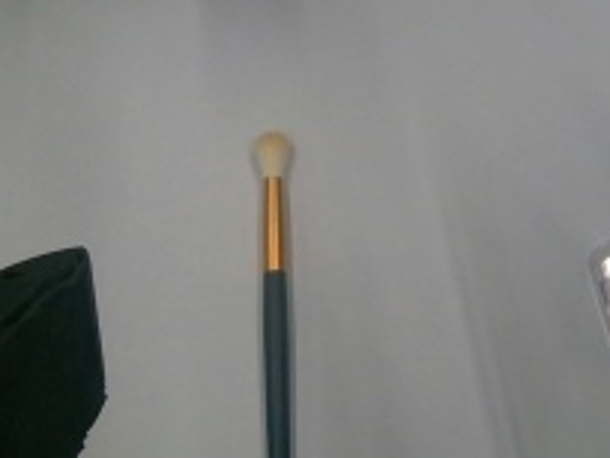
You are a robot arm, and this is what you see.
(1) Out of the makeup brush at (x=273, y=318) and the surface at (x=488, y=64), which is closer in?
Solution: The makeup brush at (x=273, y=318).
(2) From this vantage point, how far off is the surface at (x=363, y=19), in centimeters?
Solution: Approximately 25.9 centimeters.
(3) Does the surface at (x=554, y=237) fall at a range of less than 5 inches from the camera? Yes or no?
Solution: No.
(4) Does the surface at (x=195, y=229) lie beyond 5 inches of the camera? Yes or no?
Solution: Yes.
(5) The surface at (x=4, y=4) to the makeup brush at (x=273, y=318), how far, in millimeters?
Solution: Approximately 177 millimeters.
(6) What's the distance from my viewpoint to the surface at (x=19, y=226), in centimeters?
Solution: Approximately 23.6 centimeters.
